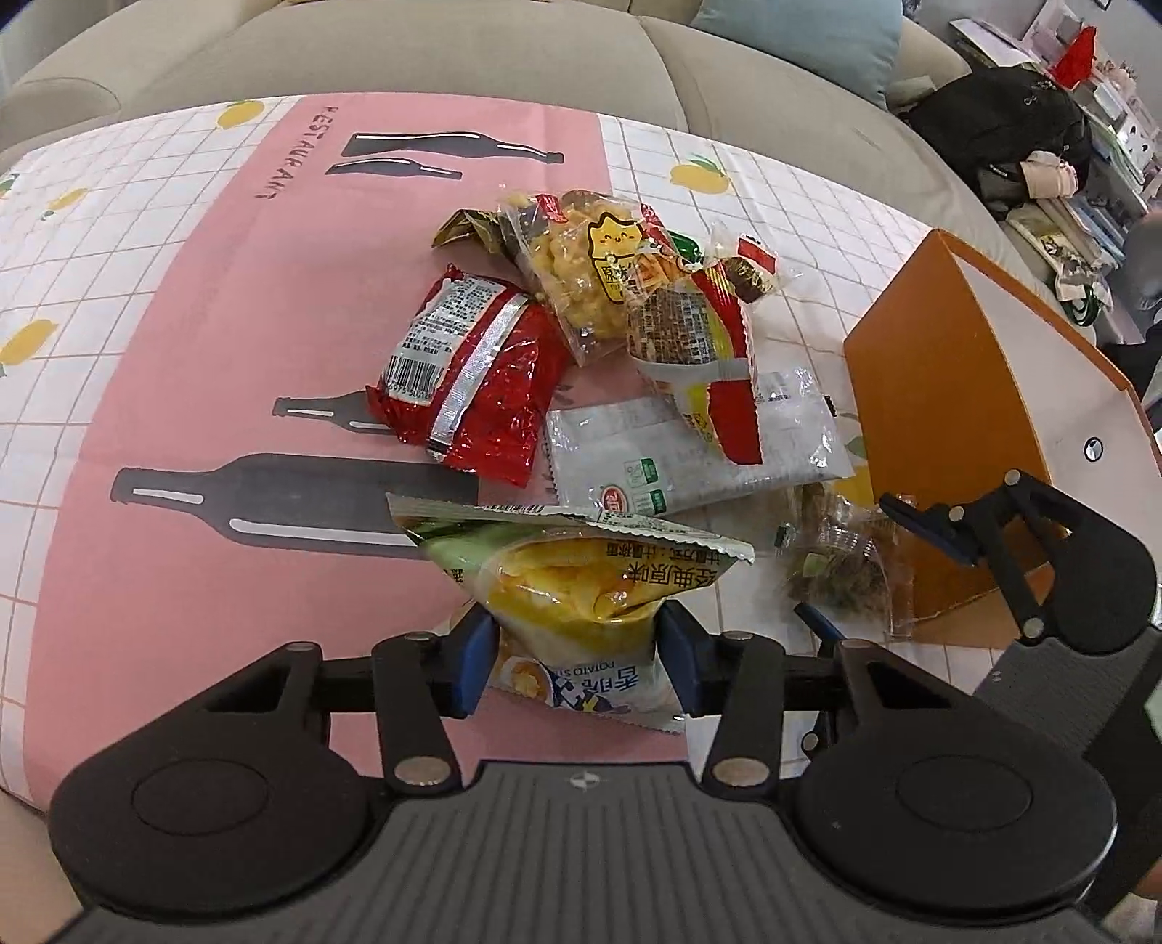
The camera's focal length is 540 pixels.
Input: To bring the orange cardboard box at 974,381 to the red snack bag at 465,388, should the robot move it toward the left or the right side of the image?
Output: Left.
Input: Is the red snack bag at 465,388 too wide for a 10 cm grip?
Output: No.
